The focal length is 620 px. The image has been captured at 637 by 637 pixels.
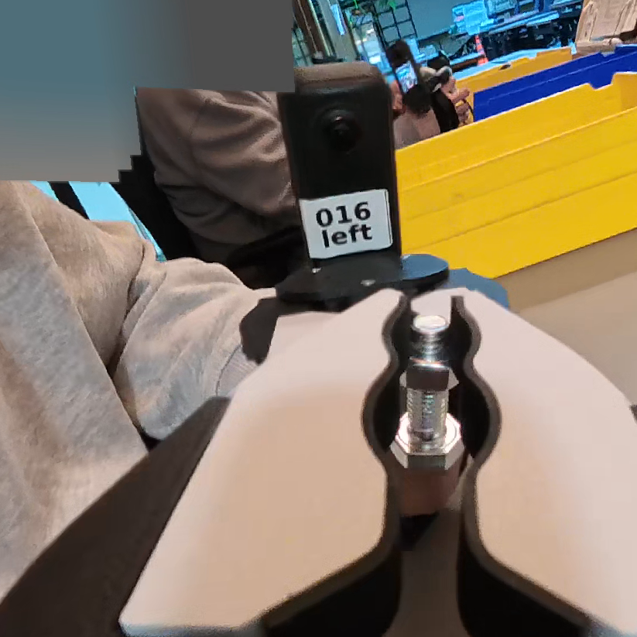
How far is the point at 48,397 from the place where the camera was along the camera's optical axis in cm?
35.2

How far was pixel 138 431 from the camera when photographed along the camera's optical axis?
1.419 feet

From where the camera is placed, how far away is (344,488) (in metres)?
0.081

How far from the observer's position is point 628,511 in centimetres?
7.2

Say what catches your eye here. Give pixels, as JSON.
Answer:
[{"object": "blue bin", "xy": [559, 81]}]

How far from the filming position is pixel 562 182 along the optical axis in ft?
1.591

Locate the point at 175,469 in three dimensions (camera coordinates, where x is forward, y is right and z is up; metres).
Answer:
(0.088, -0.018, -0.020)

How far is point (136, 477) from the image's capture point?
0.087m

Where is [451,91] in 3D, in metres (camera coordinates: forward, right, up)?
(1.239, 0.281, 0.459)

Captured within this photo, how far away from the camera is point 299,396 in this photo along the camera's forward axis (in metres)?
0.099

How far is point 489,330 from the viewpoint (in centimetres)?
11.0
